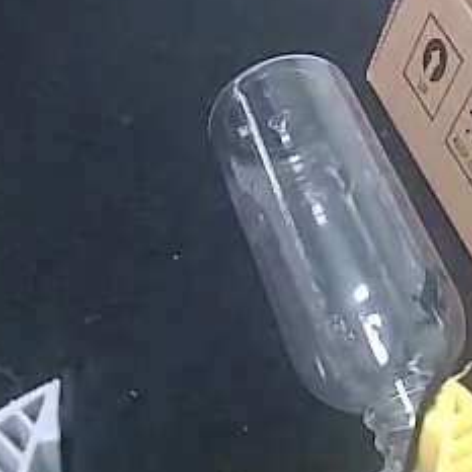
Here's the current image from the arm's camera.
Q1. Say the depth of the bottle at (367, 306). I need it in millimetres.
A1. 211 millimetres

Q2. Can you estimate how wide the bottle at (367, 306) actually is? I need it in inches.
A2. 1.6 inches

